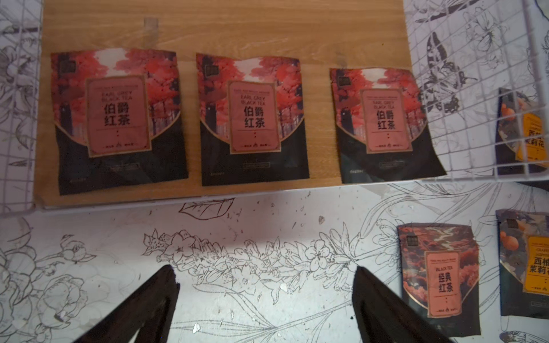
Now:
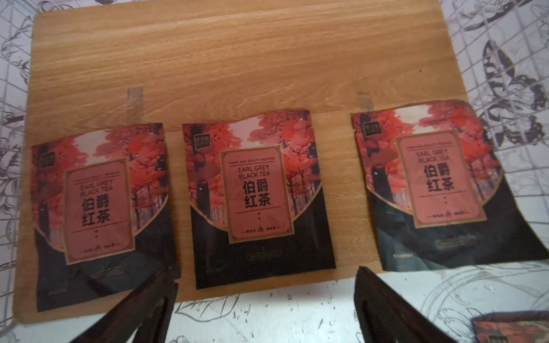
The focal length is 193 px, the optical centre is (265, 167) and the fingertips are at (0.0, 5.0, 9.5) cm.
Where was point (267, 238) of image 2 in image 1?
[260, 152]
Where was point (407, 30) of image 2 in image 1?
[376, 11]
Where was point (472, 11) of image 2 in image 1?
[424, 8]
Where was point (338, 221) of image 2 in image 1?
[314, 146]
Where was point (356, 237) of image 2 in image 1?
[326, 159]
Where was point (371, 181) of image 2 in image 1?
[340, 119]
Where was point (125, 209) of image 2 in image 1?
[143, 117]
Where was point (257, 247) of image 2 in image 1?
[252, 158]
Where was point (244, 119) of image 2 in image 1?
[246, 59]
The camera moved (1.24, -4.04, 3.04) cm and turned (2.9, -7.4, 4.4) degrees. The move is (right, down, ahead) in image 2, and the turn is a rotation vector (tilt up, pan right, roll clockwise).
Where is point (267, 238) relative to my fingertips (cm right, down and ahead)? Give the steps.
Same point in image 1: (260, 152)
Lens distortion: small
Corrected for the turn = (260, 152) rotated by (-2.9, 7.4, -4.4) degrees = (284, 161)
Disparity in y = 161 − 238 = -77 px
Pixels from centre = 161 − 167 = -6 px
Depth = (focal length × move down − pixels from centre × move ahead) ÷ disparity = (193 × (-4.04) − (-6) × 3.04) ÷ (-77) = (-779.72 − (-18.24)) ÷ (-77) = -761.48 ÷ (-77) = 9.9 cm
Right of the camera ≈ 0.1 cm
Down from the camera ≈ 3.4 cm
From the fingertips = (right, down, depth) − fingertips = (0.1, 3.4, 9.9) − (0.0, 5.0, 9.5) = (0.1, -1.6, 0.4) cm
Between the fingers? maybe
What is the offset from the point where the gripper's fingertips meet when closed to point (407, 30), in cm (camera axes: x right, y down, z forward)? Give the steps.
Same point in image 1: (376, 11)
Lens distortion: small, but non-square pixels can throw off triangulation
Depth ≈ 13.2 cm
Right of the camera ≈ 9.7 cm
Down from the camera ≈ -8.8 cm
From the fingertips = (right, down, depth) − fingertips = (9.7, -8.8, 13.2) − (0.0, 5.0, 9.5) = (9.7, -13.8, 3.7) cm
Between the fingers? no
